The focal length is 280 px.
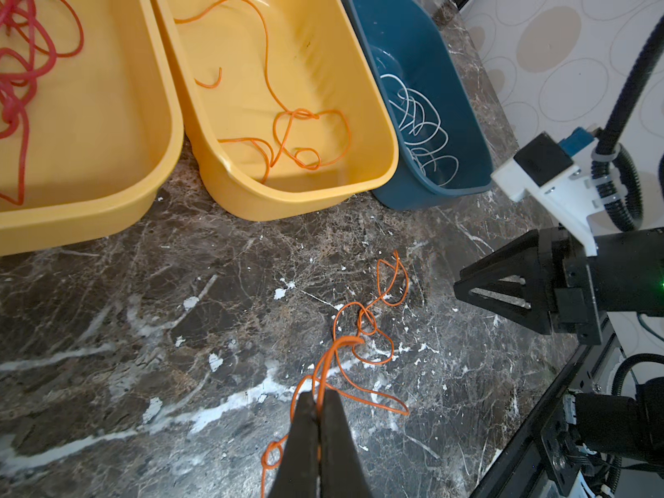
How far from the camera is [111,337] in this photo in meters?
0.151

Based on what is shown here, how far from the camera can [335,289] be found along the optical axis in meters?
0.245

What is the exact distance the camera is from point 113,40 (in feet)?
0.623

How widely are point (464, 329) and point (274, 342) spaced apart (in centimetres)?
23.3

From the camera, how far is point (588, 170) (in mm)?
212

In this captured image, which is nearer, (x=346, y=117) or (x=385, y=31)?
(x=346, y=117)

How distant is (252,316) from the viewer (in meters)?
0.199

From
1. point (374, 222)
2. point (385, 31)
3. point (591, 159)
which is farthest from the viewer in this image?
point (385, 31)

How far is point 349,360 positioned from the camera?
233 mm

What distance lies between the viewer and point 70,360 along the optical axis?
13.9 centimetres

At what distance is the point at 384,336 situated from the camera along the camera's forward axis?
0.261 meters

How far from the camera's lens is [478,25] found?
67.6 centimetres

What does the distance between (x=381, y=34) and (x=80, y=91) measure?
1.135ft

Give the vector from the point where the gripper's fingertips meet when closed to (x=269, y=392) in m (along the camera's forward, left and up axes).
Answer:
(0.097, 0.038, -0.042)

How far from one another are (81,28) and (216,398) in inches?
9.79

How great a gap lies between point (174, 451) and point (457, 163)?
0.377m

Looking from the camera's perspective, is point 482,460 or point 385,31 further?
point 385,31

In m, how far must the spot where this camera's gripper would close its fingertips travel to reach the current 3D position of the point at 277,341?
0.116

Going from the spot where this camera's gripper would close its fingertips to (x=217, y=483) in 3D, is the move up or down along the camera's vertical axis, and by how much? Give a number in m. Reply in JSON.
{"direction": "down", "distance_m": 0.079}

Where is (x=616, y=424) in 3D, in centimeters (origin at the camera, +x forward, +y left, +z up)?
(34.1, -32.8, -19.0)

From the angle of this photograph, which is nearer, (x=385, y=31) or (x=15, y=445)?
(x=15, y=445)

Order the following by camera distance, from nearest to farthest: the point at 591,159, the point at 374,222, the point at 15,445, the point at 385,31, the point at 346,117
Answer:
1. the point at 15,445
2. the point at 591,159
3. the point at 346,117
4. the point at 374,222
5. the point at 385,31

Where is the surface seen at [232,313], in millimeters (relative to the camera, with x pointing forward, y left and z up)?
(191, 70, -42)

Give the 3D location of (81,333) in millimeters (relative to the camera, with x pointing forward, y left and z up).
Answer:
(145, 137, -43)

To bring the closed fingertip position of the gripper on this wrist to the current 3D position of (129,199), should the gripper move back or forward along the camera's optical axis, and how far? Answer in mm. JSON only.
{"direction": "forward", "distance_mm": 23}

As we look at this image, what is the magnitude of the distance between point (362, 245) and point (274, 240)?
0.307ft

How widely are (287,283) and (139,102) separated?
0.511 ft
